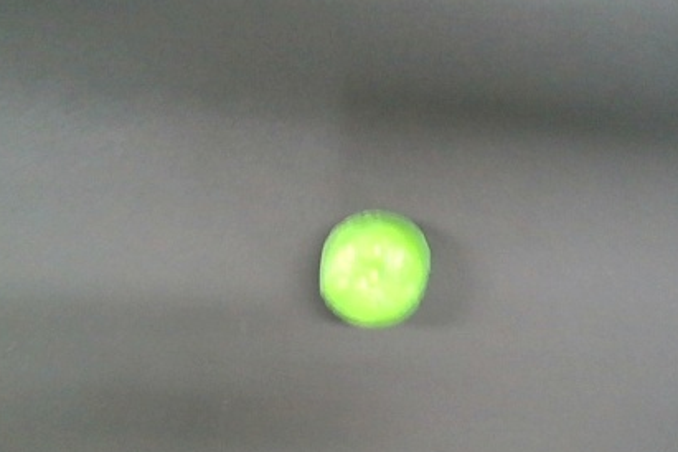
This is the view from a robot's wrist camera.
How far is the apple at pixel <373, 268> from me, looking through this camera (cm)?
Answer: 38.2
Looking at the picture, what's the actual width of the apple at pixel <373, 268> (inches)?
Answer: 2.7
